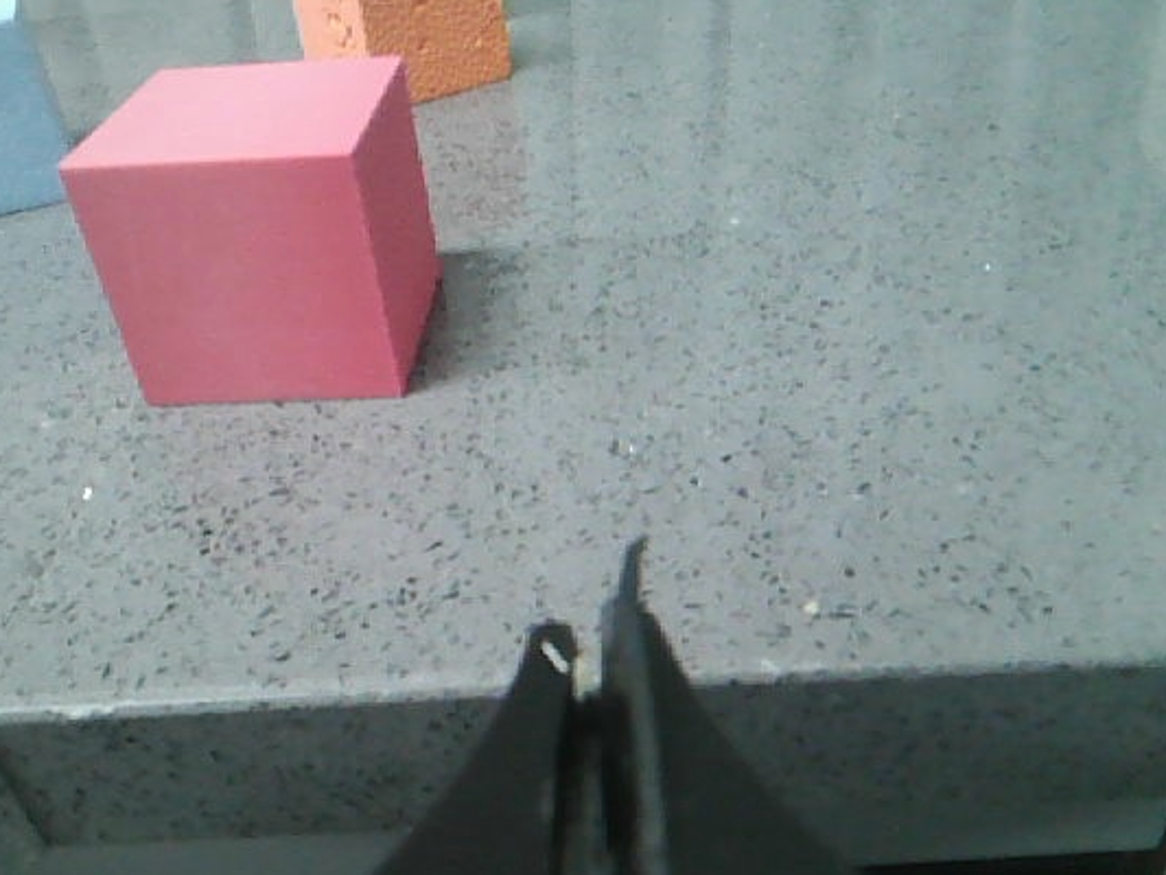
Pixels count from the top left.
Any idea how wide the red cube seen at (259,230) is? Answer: 0.082 m
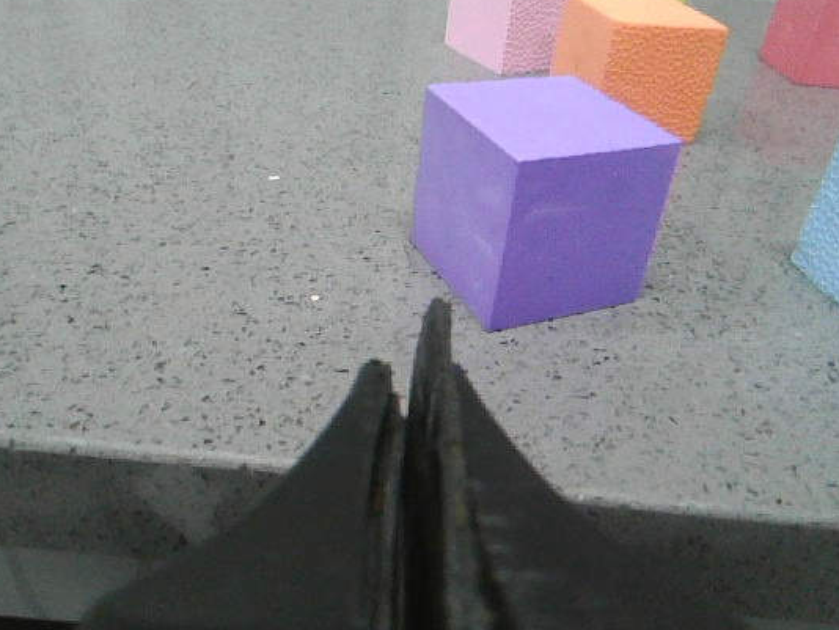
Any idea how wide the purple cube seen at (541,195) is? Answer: 0.082 m
